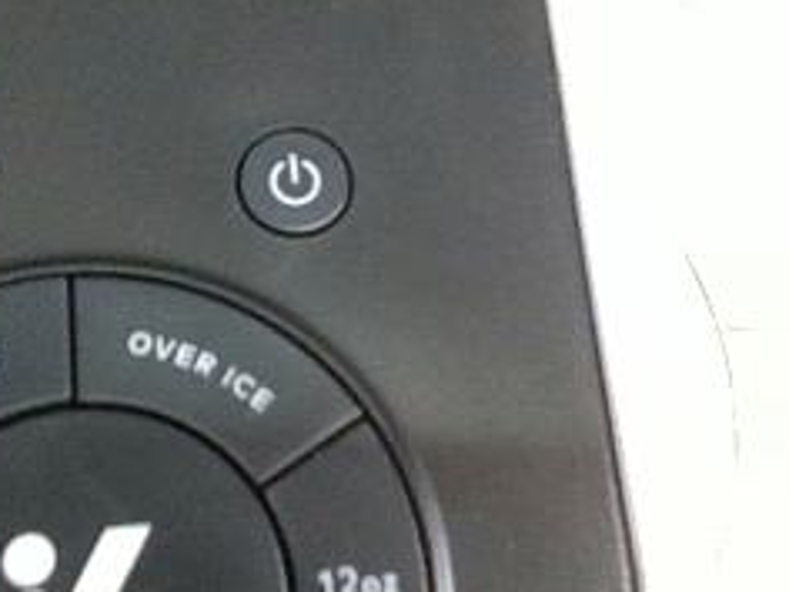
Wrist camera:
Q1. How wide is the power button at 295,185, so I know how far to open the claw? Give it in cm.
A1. It measures about 1.2 centimetres.

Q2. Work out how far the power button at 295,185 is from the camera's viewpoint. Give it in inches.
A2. Roughly 4.3 inches.

